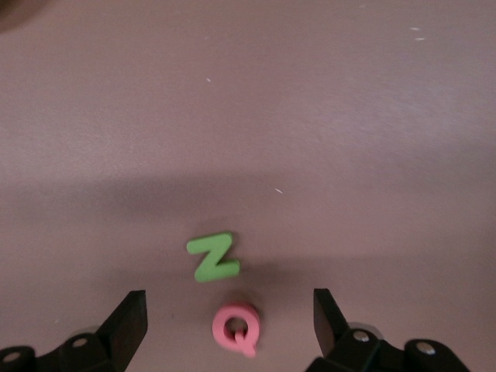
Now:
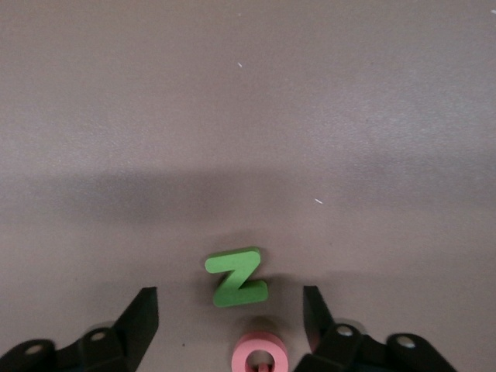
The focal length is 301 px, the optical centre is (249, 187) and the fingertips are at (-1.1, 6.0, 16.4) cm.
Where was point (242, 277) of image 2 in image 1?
[217, 256]
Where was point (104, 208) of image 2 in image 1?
[101, 204]
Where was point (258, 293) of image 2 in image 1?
[232, 269]
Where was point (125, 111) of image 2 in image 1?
[116, 122]
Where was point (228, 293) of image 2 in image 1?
[206, 270]
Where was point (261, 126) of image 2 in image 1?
[228, 130]
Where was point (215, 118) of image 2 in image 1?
[190, 125]
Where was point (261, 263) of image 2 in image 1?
[233, 245]
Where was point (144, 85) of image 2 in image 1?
[130, 100]
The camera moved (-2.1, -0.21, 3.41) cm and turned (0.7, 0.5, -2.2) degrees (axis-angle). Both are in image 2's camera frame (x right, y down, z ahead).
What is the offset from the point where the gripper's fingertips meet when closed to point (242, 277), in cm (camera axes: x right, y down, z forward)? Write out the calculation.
Match in image 1: (217, 256)
Lens distortion: small
Corrected for the turn = (217, 256) rotated by (-0.7, -0.5, 2.2) degrees = (212, 259)
Disparity in x = 212 - 242 = -30 px
Pixels from centre = 212 - 249 = -37 px
Depth = (focal length * move right - pixels from centre * move ahead) / disparity = (301 * (-2.1) - (-37) * 3.41) / (-30) = (-632.1 - (-126.17)) / (-30) = -505.93 / (-30) = 16.9 cm
Right of the camera = (x - centre x) * depth / focal length = (242 - 249) * 16.9 / 301 = -0.4 cm
Down from the camera = (y - centre y) * depth / focal length = (277 - 187) * 16.9 / 301 = 5.1 cm
From the fingertips = (right, down, depth) - fingertips = (-0.4, 5.1, 16.9) - (-1.1, 6.0, 16.4) = (0.7, -0.9, 0.5) cm
Between the fingers? maybe
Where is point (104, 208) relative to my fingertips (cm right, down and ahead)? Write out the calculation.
Match in image 1: (101, 204)
Lens distortion: small
Corrected for the turn = (101, 204) rotated by (-0.7, -0.5, 2.2) degrees = (97, 202)
Disparity in x = 97 - 104 = -7 px, too small to triangulate
Depth ≈ 17.9 cm
Right of the camera = (x - centre x) * depth / focal length = (104 - 249) * 17.9 / 301 = -8.6 cm
Down from the camera = (y - centre y) * depth / focal length = (208 - 187) * 17.9 / 301 = 1.2 cm
From the fingertips = (right, down, depth) - fingertips = (-8.6, 1.2, 17.9) - (-1.1, 6.0, 16.4) = (-7.5, -4.8, 1.5) cm
Between the fingers? no
